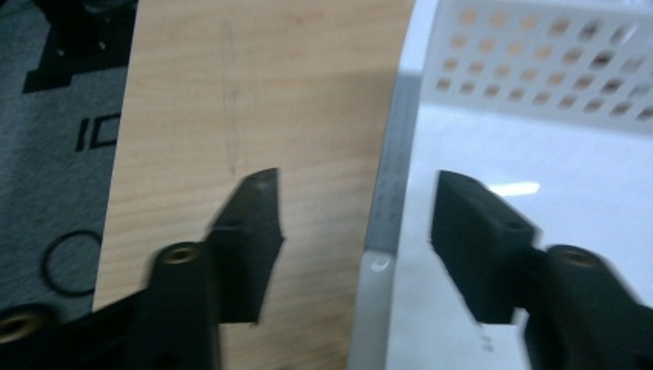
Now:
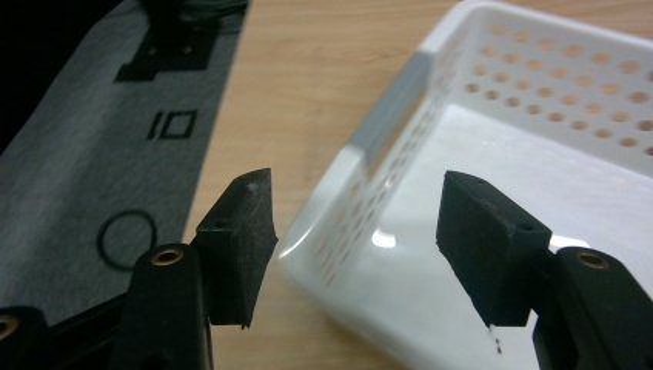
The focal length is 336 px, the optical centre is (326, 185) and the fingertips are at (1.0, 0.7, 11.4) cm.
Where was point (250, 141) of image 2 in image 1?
[162, 138]
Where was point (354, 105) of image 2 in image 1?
[274, 81]
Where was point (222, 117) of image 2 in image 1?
[126, 117]
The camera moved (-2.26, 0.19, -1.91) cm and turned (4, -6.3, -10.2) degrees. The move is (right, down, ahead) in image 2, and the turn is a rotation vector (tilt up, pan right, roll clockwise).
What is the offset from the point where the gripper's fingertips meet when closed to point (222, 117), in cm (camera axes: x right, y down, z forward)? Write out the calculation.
Match in image 1: (126, 117)
Lens distortion: small
Without the rotation = (126, 117) rotated by (-4, 6.3, 10.2) degrees = (187, 115)
Parallax in x = 187 − 222 = -35 px
Pixels from centre = 187 − 326 = -139 px
Depth = (focal length × move right − pixels from centre × move ahead) ÷ parallax = (336 × (-2.26) − (-139) × (-1.91)) ÷ (-35) = (-759.36 − 265.49) ÷ (-35) = -1024.85 ÷ (-35) = 29.3 cm
Right of the camera = (x − centre x) × depth ÷ focal length = (222 − 326) × 29.3 ÷ 336 = -9.1 cm
Down from the camera = (y − centre y) × depth ÷ focal length = (117 − 185) × 29.3 ÷ 336 = -5.9 cm
Offset = (right, down, depth) − fingertips = (-9.1, -5.9, 29.3) − (1.0, 0.7, 11.4) = (-10.1, -6.6, 17.9) cm
If I closed now, would that point be between the fingertips? no
